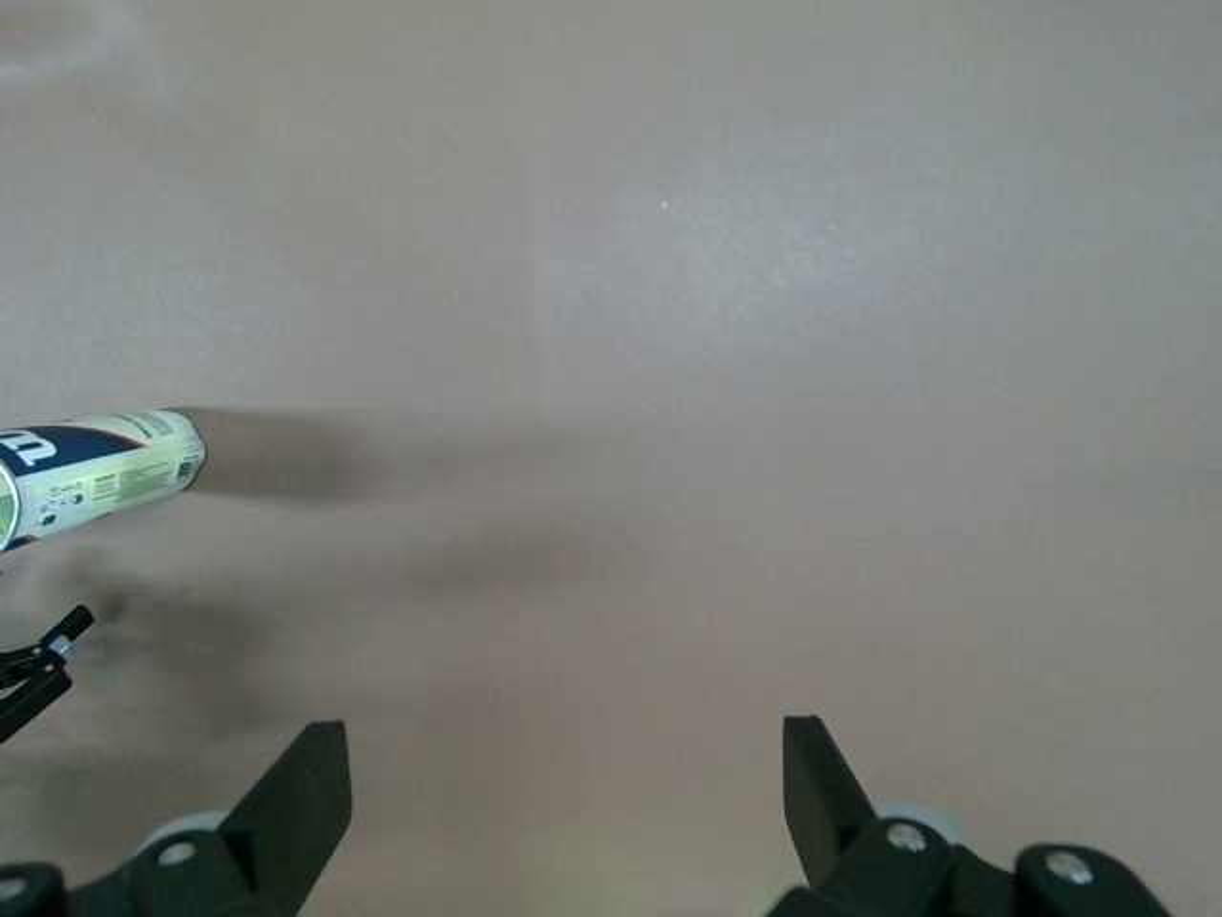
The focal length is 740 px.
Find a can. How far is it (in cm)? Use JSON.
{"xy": [69, 472], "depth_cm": 45.0}
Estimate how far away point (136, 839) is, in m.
0.69
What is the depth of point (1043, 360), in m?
0.60
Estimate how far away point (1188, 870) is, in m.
0.68
